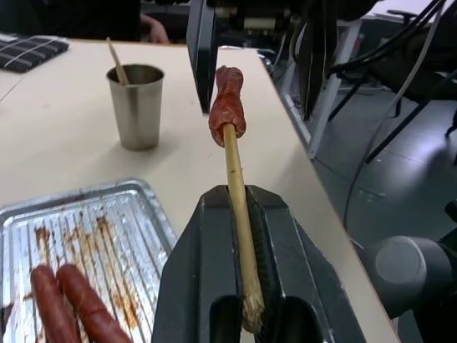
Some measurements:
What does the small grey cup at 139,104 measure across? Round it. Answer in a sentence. I'd say 5 centimeters.
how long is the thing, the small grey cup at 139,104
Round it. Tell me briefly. Roughly 10 centimeters at its longest.
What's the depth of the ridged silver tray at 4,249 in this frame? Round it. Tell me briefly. Somewhere near 26 centimeters.
